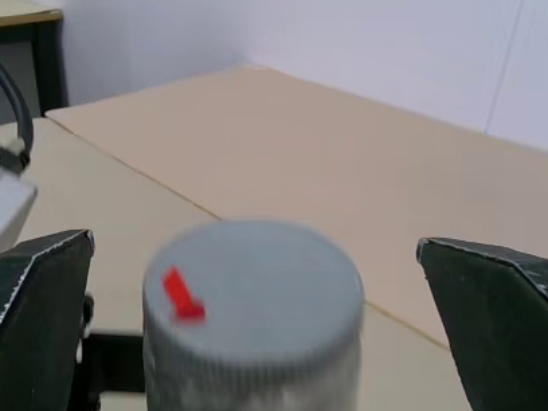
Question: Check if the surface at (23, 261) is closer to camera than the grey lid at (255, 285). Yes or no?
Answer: Yes.

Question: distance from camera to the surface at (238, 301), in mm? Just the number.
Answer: 102

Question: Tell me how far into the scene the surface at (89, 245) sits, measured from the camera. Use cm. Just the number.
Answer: 10.0

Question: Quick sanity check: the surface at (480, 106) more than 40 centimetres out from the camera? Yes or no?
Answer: Yes.

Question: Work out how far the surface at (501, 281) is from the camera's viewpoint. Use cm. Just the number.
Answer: 8.1

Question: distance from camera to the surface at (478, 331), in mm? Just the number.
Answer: 86

